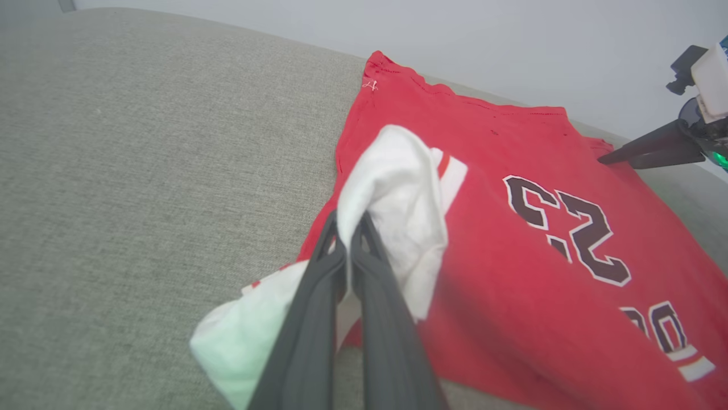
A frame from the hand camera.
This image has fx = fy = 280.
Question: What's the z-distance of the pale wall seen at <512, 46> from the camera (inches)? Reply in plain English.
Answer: The depth of the pale wall seen at <512, 46> is 20.1 inches.

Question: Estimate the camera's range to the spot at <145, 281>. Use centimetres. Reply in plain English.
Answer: The spot at <145, 281> lies at roughly 12.1 centimetres from the camera.

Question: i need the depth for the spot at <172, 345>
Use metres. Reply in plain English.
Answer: The range from the camera to the spot at <172, 345> is 0.110 metres.

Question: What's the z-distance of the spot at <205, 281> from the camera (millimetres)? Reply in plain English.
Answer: Seen from the camera, the spot at <205, 281> lies at a depth of 127 millimetres.

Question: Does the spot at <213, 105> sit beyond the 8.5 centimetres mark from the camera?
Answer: Yep

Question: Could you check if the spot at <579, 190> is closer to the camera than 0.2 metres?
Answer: Nope

